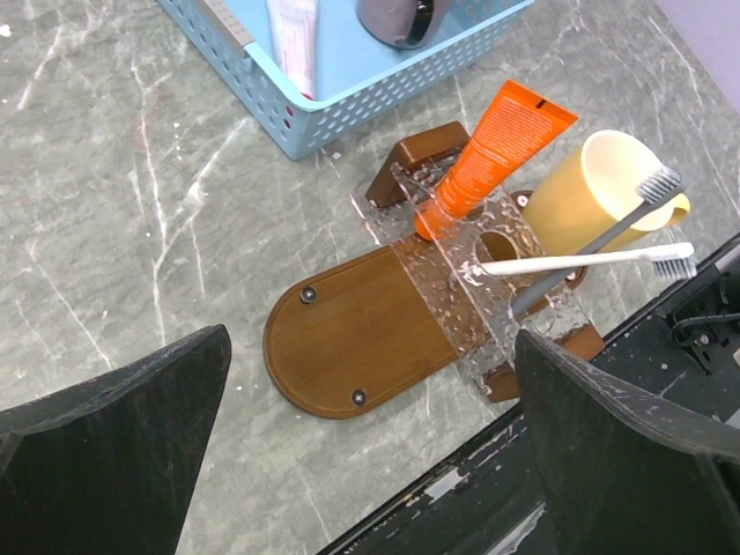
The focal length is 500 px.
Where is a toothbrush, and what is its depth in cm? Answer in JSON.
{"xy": [540, 266], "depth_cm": 31.2}
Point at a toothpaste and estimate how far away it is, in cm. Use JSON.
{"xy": [291, 22], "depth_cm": 43.6}
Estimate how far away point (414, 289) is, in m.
0.377
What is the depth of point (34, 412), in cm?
8.3
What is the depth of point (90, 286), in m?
0.325
